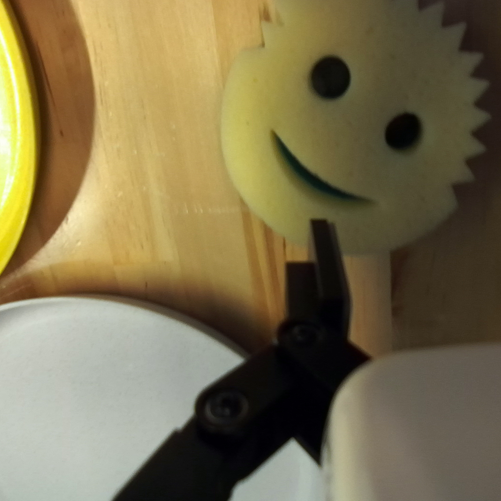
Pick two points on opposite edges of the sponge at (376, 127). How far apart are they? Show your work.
Physical size ≈ 9.8 cm
Edges: (220, 127), (479, 127)
Size in the image = 479 − 220 = 259 px
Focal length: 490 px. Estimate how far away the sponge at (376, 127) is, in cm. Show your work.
Depth = focal length × physical size / size in the image = 490 × 9.8 / 259 = 18.5 cm
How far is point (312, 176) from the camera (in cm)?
19.1
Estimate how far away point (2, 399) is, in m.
0.291
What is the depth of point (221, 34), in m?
0.209
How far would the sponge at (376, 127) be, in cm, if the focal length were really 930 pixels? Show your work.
Depth = focal length × physical size / size in the image = 930 × 9.8 / 259 = 35.2 cm
